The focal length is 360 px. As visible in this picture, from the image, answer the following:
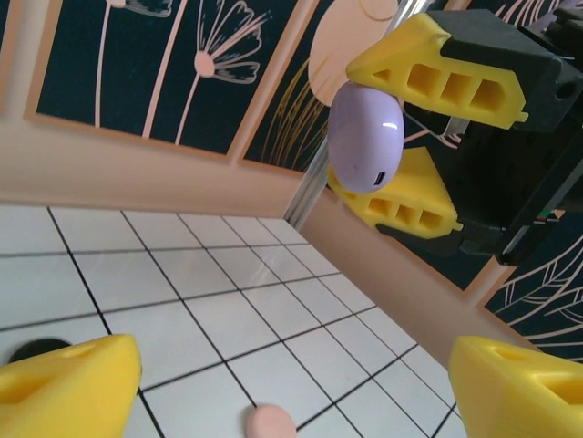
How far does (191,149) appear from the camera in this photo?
61.9cm

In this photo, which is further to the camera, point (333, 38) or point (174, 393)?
point (333, 38)

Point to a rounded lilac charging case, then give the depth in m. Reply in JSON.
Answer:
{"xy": [364, 119], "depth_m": 0.138}

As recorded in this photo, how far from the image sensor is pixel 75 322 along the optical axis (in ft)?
1.147

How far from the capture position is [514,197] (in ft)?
0.520

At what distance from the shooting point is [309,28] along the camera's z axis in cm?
62.9

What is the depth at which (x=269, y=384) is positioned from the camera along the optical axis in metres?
0.401

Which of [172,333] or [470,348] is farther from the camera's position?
[172,333]

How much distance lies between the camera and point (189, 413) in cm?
32.6

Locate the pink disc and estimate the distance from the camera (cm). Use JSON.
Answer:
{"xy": [269, 422], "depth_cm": 33.6}

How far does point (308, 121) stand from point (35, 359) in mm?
744

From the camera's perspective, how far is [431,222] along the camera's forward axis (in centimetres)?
17.2

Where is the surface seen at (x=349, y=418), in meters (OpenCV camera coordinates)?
(0.069, 0.229, 0.416)

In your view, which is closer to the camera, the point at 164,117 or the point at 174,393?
the point at 174,393

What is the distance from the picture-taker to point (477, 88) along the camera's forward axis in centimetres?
13.1

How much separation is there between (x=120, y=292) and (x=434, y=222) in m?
0.366

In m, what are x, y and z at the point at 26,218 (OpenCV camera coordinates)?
(-0.323, -0.003, 0.438)

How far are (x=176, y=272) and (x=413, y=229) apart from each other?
0.389 m

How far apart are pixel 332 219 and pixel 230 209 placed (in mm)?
248
